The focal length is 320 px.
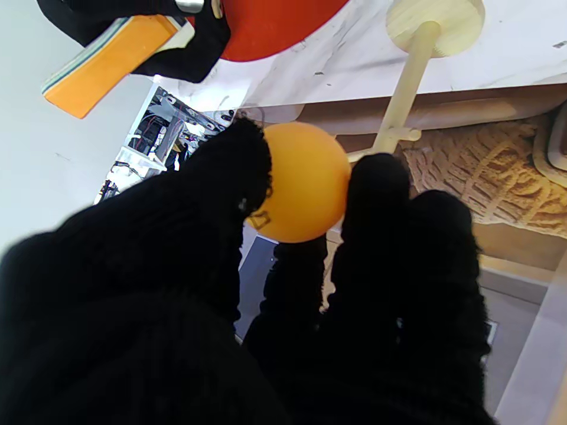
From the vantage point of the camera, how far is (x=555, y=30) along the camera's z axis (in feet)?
1.01

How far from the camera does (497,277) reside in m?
0.40

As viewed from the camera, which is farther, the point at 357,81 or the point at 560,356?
the point at 357,81

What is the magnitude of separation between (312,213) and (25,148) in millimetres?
1020

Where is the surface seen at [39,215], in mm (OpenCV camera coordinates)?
(-714, 7, 876)

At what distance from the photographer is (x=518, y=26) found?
0.32 metres

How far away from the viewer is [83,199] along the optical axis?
962mm

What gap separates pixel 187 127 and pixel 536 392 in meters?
3.43

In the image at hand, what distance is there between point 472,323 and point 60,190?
1095 millimetres

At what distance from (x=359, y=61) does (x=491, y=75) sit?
0.15 m

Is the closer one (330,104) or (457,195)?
(457,195)

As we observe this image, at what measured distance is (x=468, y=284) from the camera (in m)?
0.09

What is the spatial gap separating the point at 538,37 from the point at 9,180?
1.10m

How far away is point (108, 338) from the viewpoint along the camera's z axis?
4.8cm

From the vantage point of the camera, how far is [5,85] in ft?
2.46

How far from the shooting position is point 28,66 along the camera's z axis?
775 millimetres

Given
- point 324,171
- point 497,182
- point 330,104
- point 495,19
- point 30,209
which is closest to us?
point 324,171

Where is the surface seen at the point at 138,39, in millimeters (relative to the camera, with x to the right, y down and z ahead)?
(-86, -102, 183)

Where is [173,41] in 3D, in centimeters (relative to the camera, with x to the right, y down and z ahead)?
(-6.7, -10.4, 19.1)

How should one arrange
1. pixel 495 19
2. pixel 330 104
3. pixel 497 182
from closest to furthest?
pixel 495 19 → pixel 497 182 → pixel 330 104

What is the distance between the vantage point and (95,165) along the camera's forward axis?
0.97 metres

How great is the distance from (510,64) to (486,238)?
0.20 m

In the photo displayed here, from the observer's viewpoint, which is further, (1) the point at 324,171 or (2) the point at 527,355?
(2) the point at 527,355
